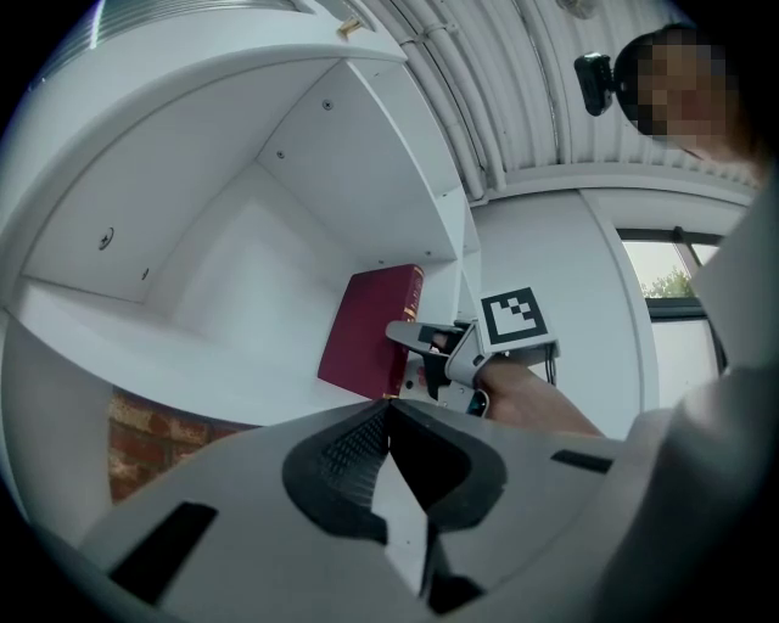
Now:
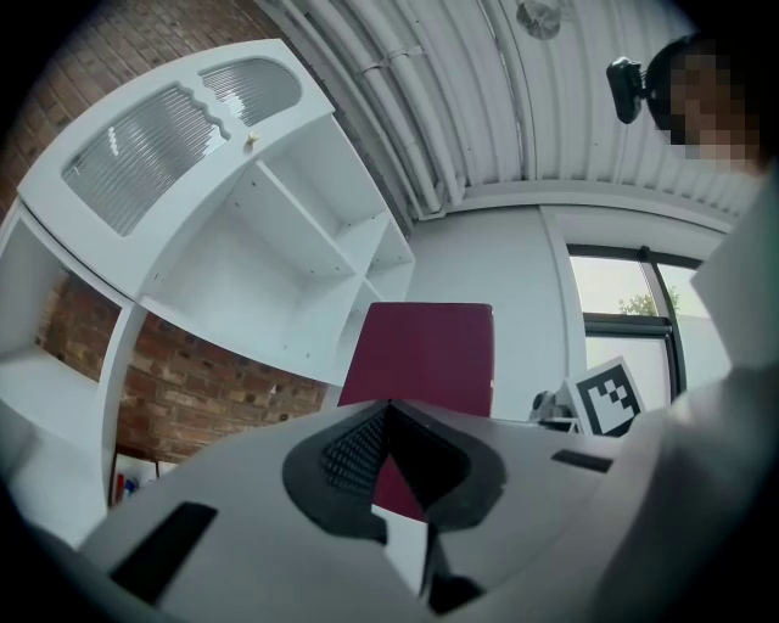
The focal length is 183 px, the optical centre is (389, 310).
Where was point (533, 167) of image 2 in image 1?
[569, 149]
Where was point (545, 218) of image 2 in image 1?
[589, 202]
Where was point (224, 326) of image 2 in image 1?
[262, 350]
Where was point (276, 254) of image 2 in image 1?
[331, 237]
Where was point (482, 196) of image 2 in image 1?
[521, 181]
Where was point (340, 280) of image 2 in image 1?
[430, 269]
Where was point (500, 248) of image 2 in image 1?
[552, 235]
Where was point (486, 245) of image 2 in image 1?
[536, 232]
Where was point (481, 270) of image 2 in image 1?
[538, 259]
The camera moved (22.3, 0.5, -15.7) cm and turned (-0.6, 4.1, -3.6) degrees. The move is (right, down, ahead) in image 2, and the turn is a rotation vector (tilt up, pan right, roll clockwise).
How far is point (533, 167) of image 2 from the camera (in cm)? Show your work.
In image 1: (569, 149)
Lens distortion: too large to triangulate
Depth by eye ≈ 98.1 cm
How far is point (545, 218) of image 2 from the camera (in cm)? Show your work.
In image 1: (589, 202)
Lens distortion: too large to triangulate
Depth by eye ≈ 100.5 cm
